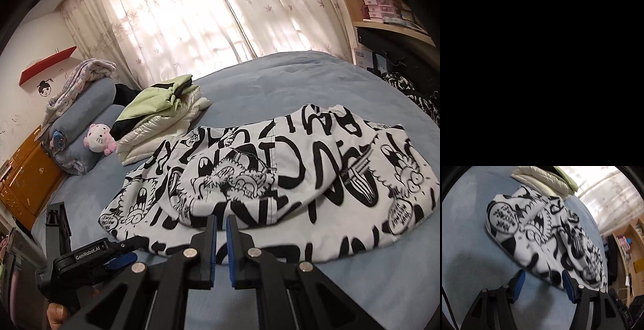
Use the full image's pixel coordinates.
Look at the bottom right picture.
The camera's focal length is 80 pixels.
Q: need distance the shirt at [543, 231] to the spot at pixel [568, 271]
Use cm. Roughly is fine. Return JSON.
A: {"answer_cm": 10}
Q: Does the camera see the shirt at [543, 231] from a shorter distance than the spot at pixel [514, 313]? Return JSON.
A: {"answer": false}
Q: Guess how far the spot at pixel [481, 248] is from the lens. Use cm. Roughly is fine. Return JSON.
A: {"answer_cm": 7}
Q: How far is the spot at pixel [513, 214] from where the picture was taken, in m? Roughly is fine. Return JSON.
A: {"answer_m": 0.09}
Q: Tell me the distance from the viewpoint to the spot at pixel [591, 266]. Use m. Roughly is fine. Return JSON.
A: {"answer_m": 0.16}
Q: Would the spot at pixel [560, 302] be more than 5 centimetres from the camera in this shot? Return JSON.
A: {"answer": true}
